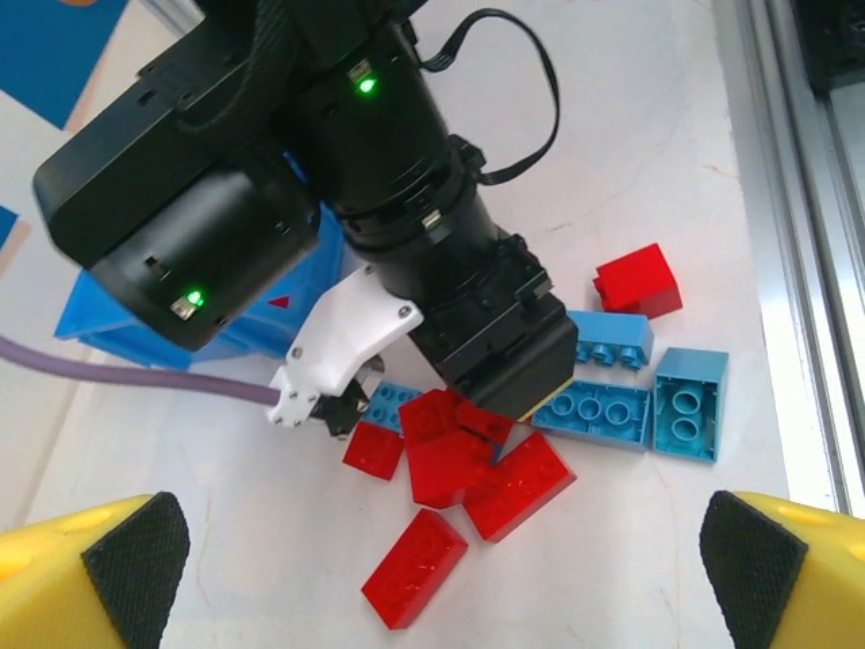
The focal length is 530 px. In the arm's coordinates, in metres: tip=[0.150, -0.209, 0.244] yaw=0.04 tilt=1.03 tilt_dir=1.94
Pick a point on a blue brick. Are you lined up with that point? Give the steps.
Blue brick: pixel (692, 375)
Spot straight below the gripper: (660, 579)
Gap right in the image ≈ 0.040 m
Gap up in the image ≈ 0.091 m
Image right, in the arm's axes = (cos(yaw), sin(yaw)) = (cos(0.04), sin(0.04)) = (0.999, 0.040)
Image up, in the arm's axes = (-sin(yaw), cos(yaw)) = (-0.040, 0.999)
Move = gap right * image right + gap up * image up = 0.040 * (0.999, 0.040) + 0.091 * (-0.040, 0.999) = (0.036, 0.093) m
Target = tip + move = (0.150, -0.209) + (0.036, 0.093) = (0.186, -0.116) m
Distance to move = sqrt(0.036^2 + 0.093^2) = 0.100 m
Lined up (within 0.02 m)? 0.100 >= 0.02, so no
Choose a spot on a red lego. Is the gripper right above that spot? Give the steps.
Red lego: pixel (638, 283)
Spot straight below the gripper: (660, 579)
Gap right in the image ≈ 0.023 m (measured parallel to the ground, though from here the point appears left of the landing spot)
Gap up in the image ≈ 0.155 m
Image right, in the arm's axes = (cos(yaw), sin(yaw)) = (cos(0.04), sin(0.04)) = (0.999, 0.040)
Image up, in the arm's axes = (-sin(yaw), cos(yaw)) = (-0.040, 0.999)
Move = gap right * image right + gap up * image up = 0.023 * (0.999, 0.040) + 0.155 * (-0.040, 0.999) = (0.017, 0.156) m
Target = tip + move = (0.150, -0.209) + (0.017, 0.156) = (0.167, -0.053) m
Distance to move = sqrt(0.017^2 + 0.156^2) = 0.157 m
Lined up (within 0.02 m)? 0.157 >= 0.02, so no
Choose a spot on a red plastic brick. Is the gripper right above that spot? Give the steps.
Red plastic brick: pixel (430, 548)
Spot straight below the gripper: (660, 579)
Gap right in the image ≈ -0.121 m
Gap up in the image ≈ 0.020 m
Image right, in the arm's axes = (cos(yaw), sin(yaw)) = (cos(0.04), sin(0.04)) = (0.999, 0.040)
Image up, in the arm's axes = (-sin(yaw), cos(yaw)) = (-0.040, 0.999)
Move = gap right * image right + gap up * image up = -0.121 * (0.999, 0.040) + 0.020 * (-0.040, 0.999) = (-0.122, 0.015) m
Target = tip + move = (0.150, -0.209) + (-0.122, 0.015) = (0.028, -0.194) m
Distance to move = sqrt((-0.122)^2 + 0.015^2) = 0.123 m
Lined up (within 0.02 m)? 0.123 >= 0.02, so no
